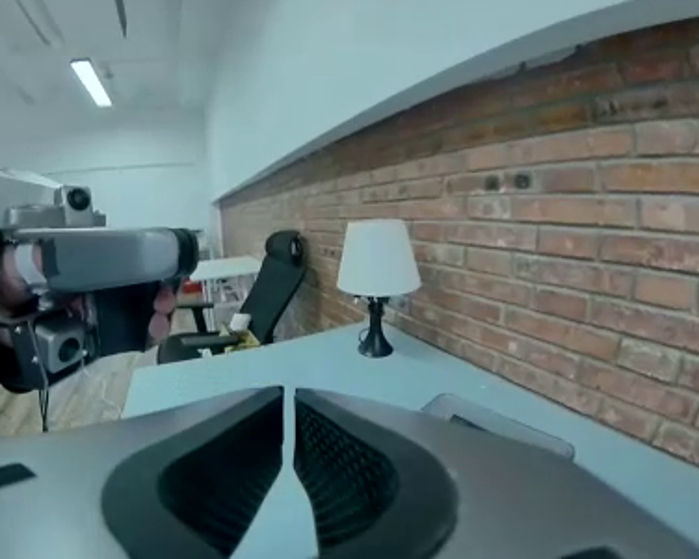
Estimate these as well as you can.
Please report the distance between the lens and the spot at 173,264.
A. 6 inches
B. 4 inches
B
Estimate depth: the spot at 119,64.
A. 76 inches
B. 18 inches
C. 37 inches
A
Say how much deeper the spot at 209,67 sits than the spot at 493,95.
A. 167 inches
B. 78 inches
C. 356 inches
B
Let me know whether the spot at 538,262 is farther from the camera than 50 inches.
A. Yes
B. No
B
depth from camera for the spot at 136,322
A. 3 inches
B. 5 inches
B
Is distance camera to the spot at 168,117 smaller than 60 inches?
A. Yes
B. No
B
